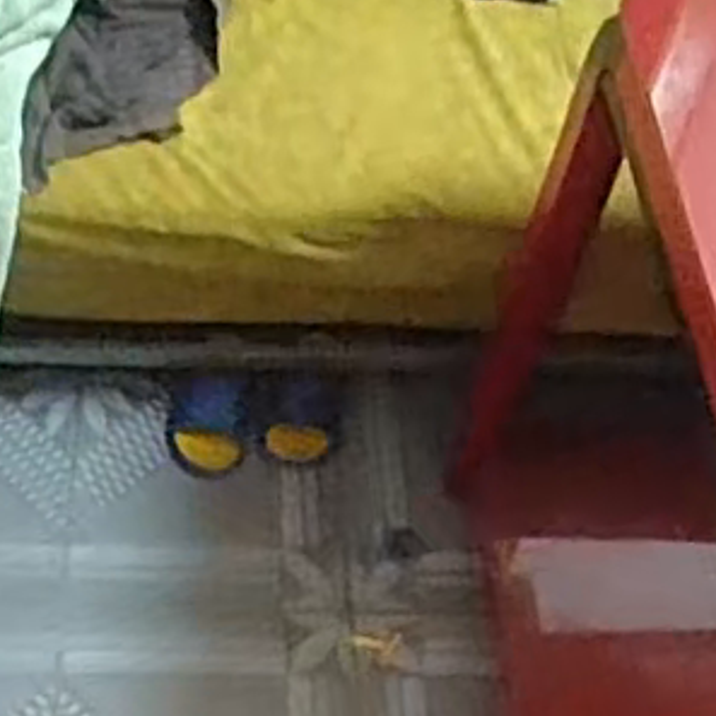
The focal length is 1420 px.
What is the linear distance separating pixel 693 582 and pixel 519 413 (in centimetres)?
28.8

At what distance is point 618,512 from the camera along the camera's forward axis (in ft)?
4.978

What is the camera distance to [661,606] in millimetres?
1374

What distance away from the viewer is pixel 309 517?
1624mm

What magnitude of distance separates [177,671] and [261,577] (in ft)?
0.464

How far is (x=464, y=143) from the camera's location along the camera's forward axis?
1.376 meters

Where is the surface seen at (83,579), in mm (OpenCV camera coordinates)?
(-293, 234, 1530)

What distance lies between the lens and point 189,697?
147.4 cm

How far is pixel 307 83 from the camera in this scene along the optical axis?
1412 millimetres

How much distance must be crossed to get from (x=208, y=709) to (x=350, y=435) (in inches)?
14.41

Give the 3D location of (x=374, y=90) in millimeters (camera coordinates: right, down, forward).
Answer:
(17, -269, 1415)

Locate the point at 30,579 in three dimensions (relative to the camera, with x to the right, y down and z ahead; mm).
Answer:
(-346, 232, 1516)

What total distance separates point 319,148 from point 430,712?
1.915 ft

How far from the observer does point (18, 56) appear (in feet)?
4.266

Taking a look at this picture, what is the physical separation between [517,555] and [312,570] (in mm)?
231

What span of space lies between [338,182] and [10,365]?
1.659 ft

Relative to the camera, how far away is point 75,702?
1446 millimetres

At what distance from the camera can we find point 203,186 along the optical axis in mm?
1336
